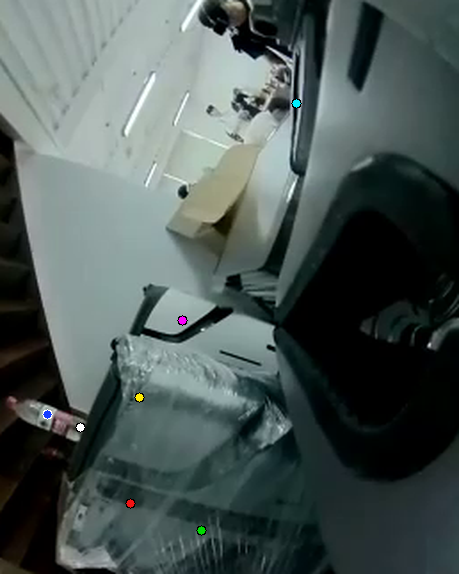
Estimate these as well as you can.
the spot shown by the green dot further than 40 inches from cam nope
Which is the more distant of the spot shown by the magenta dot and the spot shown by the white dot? spot shown by the magenta dot
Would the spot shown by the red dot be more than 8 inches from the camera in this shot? yep
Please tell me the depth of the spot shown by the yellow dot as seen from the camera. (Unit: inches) 21
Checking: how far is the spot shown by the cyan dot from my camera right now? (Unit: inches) 9
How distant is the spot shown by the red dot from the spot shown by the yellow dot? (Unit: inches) 10
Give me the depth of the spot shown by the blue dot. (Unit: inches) 21
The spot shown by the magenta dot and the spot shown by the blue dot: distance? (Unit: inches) 36
